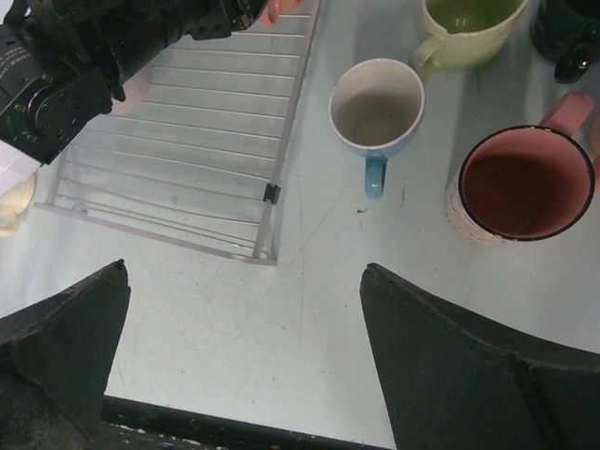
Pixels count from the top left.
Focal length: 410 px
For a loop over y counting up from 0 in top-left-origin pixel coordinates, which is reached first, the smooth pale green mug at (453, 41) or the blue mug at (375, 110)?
The smooth pale green mug.
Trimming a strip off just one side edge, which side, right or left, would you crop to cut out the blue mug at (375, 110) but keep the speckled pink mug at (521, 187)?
Left.
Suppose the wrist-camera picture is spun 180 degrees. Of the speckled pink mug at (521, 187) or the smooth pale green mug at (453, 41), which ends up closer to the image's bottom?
The smooth pale green mug.
